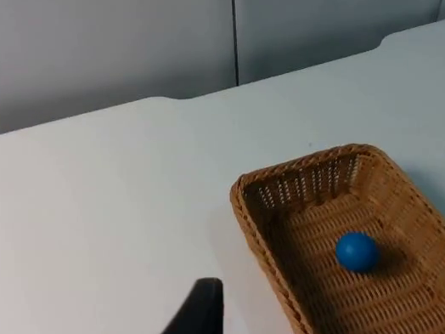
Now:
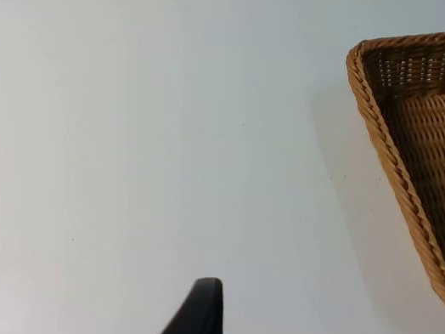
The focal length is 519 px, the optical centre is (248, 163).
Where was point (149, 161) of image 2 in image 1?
[62, 329]
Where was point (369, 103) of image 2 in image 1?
[256, 237]
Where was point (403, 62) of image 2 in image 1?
[280, 185]
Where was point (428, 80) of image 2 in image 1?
[304, 195]
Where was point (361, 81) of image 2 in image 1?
[245, 217]
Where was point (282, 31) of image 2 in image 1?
[171, 163]
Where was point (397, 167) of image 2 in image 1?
[288, 298]
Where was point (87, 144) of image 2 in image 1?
out of view
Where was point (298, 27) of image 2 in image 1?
[185, 156]
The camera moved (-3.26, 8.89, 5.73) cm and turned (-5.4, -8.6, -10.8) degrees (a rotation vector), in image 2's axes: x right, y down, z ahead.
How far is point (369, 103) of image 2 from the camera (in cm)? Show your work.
Match in image 1: (256, 237)
Lens distortion: small
Without the rotation = (256, 237) rotated by (5.4, 8.6, 10.8) degrees = (324, 196)
Disparity in y = 196 - 103 = 93 px
Pixels from centre = 196 - 163 = 33 px
Depth = (focal length * move down - pixels from centre * move ahead) / disparity = (519 * 8.89 - 33 * 5.73) / 93 = (4613.91 - 189.09) / 93 = 4424.82 / 93 = 47.6 cm
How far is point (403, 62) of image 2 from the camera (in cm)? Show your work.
Match in image 1: (280, 185)
Lens distortion: small
Without the rotation = (280, 185) rotated by (5.4, 8.6, 10.8) degrees = (359, 149)
Disparity in y = 149 - 62 = 87 px
Pixels from centre = 149 - 163 = -14 px
Depth = (focal length * move down - pixels from centre * move ahead) / disparity = (519 * 8.89 - (-14) * 5.73) / 87 = (4613.91 - (-80.22)) / 87 = 4694.13 / 87 = 54.0 cm
